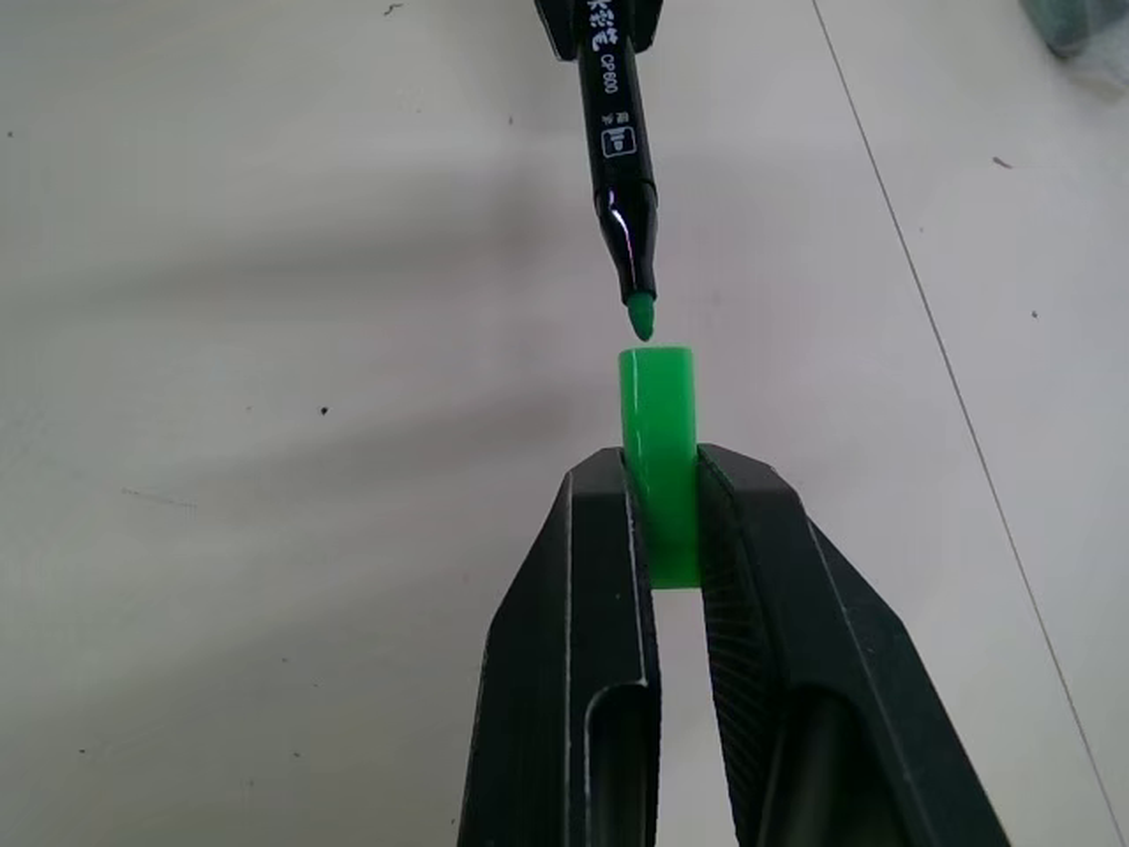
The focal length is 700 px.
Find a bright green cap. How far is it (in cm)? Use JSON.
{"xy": [657, 450], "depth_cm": 9.4}
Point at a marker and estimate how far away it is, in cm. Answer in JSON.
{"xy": [613, 143], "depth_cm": 13.8}
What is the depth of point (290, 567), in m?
0.153
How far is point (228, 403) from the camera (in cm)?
15.6
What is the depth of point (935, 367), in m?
0.257
